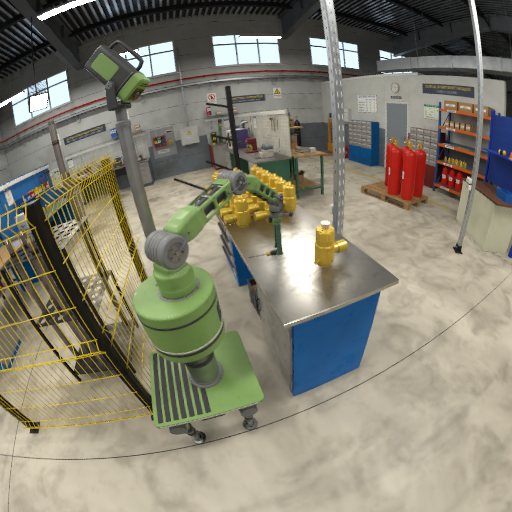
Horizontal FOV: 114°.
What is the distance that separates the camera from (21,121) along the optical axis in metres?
5.342

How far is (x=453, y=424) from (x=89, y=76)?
1075.3cm

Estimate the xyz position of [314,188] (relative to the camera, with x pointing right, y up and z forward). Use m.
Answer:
(1.158, 1.336, 4.890)

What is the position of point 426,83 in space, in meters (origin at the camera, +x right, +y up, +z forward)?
(4.127, 4.175, 4.270)

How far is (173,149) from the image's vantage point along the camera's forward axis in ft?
25.945

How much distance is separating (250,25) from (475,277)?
970.7cm

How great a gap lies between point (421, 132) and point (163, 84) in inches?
304.01

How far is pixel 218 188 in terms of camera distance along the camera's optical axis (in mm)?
1017

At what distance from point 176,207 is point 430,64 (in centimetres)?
783.7

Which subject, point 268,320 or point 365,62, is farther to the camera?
point 365,62

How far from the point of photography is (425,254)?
285.2 cm

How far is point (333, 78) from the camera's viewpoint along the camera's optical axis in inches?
49.59

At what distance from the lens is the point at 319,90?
8.385m

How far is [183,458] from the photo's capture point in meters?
1.245

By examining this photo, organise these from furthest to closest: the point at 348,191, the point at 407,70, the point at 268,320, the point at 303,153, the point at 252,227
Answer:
the point at 407,70, the point at 348,191, the point at 303,153, the point at 252,227, the point at 268,320

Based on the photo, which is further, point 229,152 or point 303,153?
point 229,152

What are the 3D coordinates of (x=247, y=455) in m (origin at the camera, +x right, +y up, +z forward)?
(-0.053, -1.235, 1.261)

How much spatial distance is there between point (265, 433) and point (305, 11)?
375.61 inches

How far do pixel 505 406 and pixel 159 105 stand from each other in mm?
9947

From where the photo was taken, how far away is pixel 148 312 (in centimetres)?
86.4

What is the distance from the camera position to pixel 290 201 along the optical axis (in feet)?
6.836

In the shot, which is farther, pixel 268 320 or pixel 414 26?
pixel 414 26

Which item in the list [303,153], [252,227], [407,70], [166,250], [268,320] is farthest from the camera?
[407,70]
